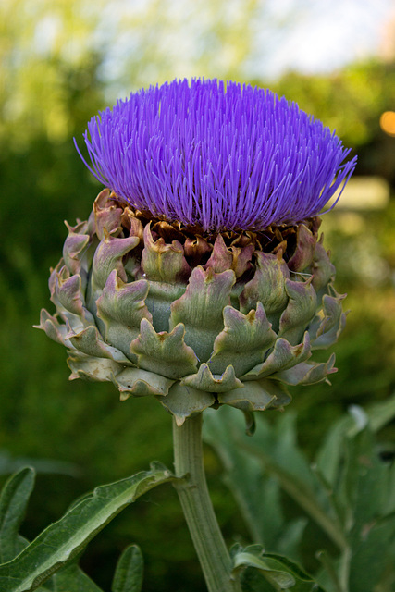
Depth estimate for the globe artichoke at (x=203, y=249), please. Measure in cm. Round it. The globe artichoke at (x=203, y=249) sits about 37 centimetres away.
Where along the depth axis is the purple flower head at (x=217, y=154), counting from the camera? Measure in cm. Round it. 36 centimetres, roughly.
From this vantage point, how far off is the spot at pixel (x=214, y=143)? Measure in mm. About 363 millimetres from the camera.
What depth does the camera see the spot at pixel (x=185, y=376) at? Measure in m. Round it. Looks like 0.37 metres.
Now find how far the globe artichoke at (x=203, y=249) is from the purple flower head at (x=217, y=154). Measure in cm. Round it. Looks like 4 centimetres.
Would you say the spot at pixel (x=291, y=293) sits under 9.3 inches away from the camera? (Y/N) N
